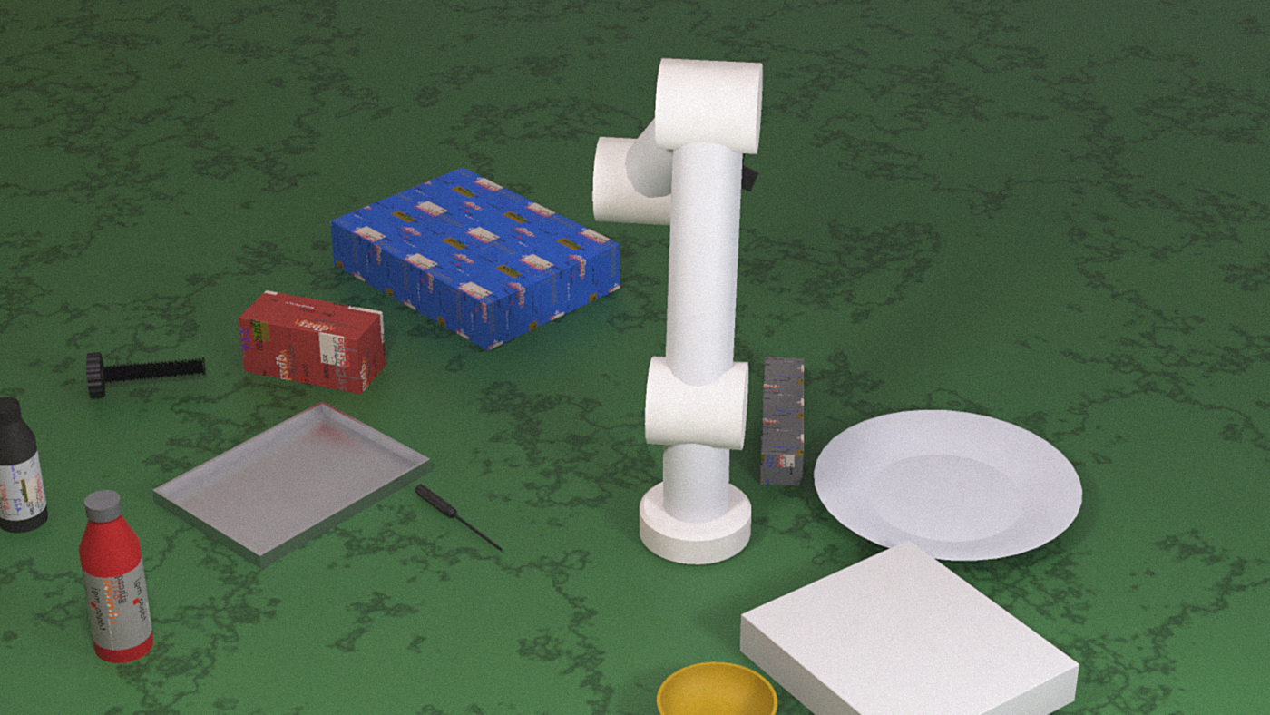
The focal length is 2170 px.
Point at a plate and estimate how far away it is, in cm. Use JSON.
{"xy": [948, 484], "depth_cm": 216.1}
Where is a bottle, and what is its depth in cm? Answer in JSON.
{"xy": [114, 582], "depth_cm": 188.2}
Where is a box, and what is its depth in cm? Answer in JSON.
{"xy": [312, 341], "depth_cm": 229.7}
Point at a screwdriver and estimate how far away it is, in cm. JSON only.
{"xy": [446, 509], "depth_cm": 211.4}
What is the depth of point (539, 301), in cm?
241.8
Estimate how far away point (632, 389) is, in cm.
232.1
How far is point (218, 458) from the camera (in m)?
2.180
